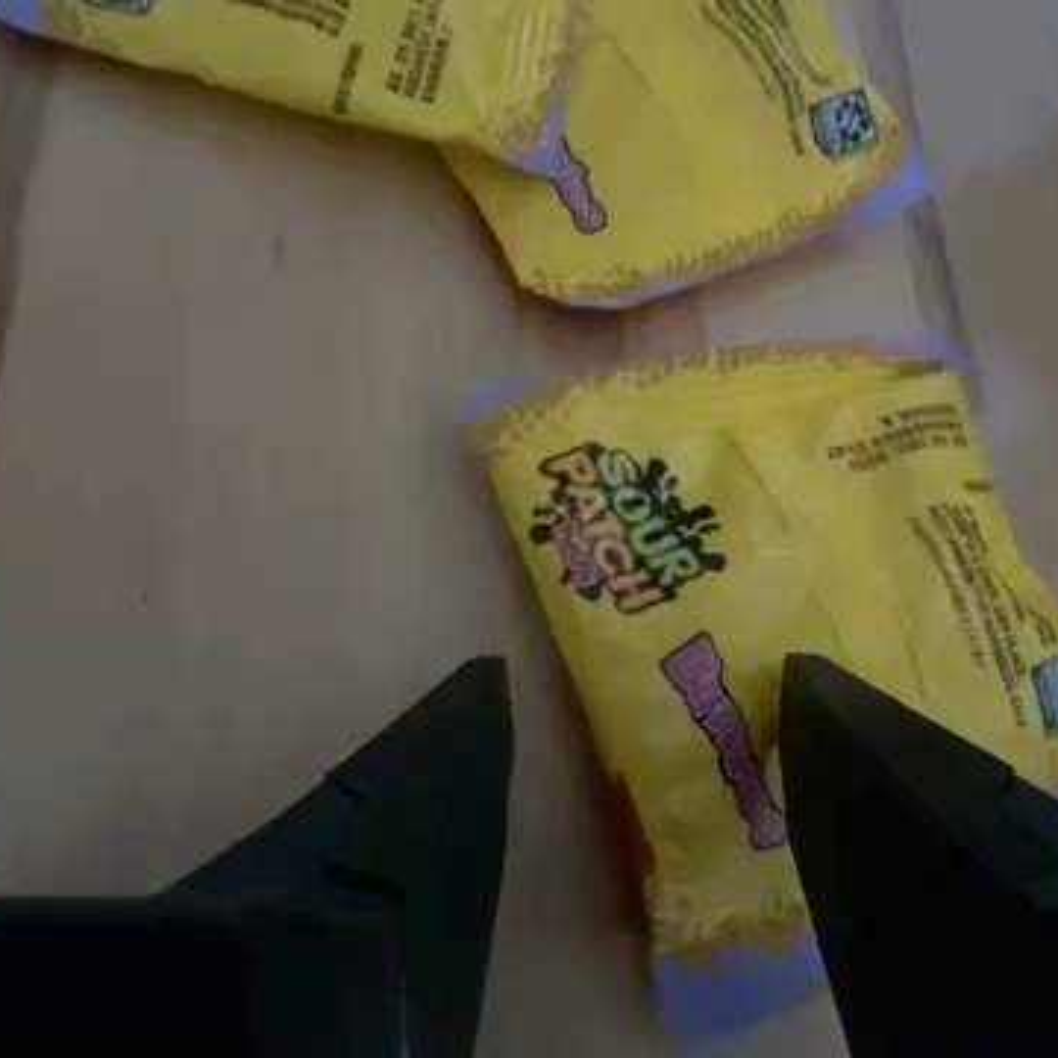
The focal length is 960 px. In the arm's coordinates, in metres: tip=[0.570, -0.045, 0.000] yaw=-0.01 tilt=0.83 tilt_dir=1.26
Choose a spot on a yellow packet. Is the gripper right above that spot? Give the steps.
Yellow packet: at (436, 72)
Spot straight below the gripper: (623, 695)
Offset right in the image ≈ -0.027 m
Offset up in the image ≈ 0.084 m
Image right, in the arm's axes = (cos(yaw), sin(yaw)) = (cos(-0.01), sin(-0.01)) = (1.000, -0.010)
Image up, in the arm's axes = (-sin(yaw), cos(yaw)) = (0.010, 1.000)
Move = offset right · image right + offset up · image up = -0.027 · (1.000, -0.010) + 0.084 · (0.010, 1.000) = (-0.026, 0.084) m
Goal = tip + move = (0.570, -0.045) + (-0.026, 0.084) = (0.544, 0.039) m
Length of the move = √((-0.026)² + 0.084²) = 0.088 m
Lined up (within 0.02 m)? 0.088 ≥ 0.02, so no
